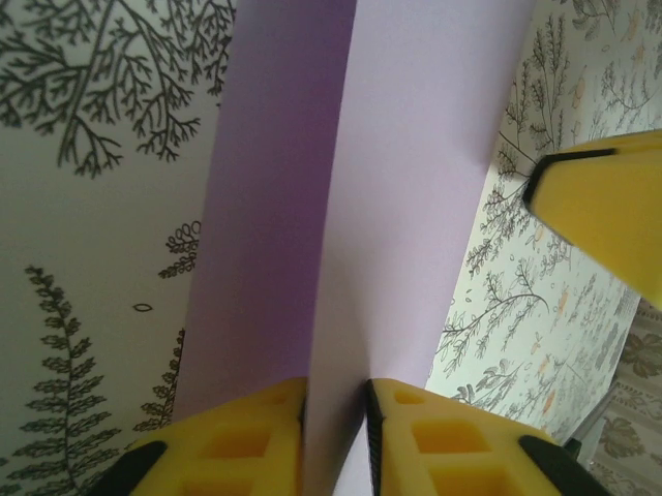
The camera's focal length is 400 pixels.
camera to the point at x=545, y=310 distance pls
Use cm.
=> 24.6 centimeters
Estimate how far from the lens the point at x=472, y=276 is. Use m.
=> 0.163 meters
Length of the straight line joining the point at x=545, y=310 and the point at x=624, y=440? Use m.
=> 0.539 meters
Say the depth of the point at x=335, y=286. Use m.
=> 0.081 meters
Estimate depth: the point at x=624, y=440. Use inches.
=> 23.9 inches
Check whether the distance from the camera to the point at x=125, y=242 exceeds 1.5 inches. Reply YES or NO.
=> YES
